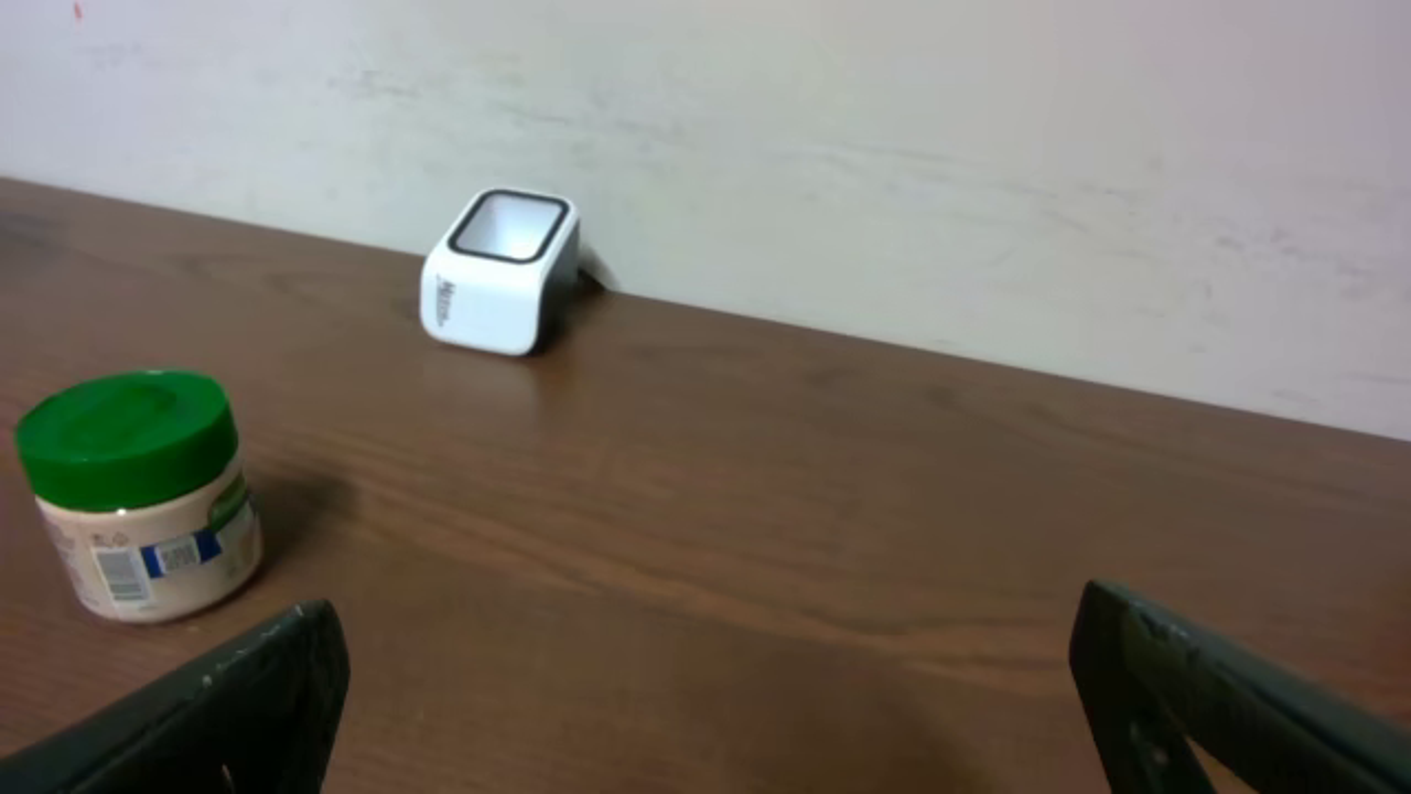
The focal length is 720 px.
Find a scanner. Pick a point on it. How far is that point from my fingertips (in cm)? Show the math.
Where the fingertips would meet: at (697, 657), depth ≈ 9.5 cm
Scanner: at (501, 270), depth ≈ 48.8 cm
Ahead = object depth − fingertip depth = 48.8 − 9.5 = 39.3 cm
Right of the fingertips ≈ -13.5 cm
Down from the fingertips ≈ -11.9 cm
Straight-line distance = √(ahead² + right² + down²) = √(39.3² + (-13.5)² + (-11.9)²) = 43.2 cm
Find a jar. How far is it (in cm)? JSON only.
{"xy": [137, 490], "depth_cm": 25.5}
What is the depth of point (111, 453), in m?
0.248
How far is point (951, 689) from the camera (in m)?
0.300
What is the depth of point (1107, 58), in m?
0.485
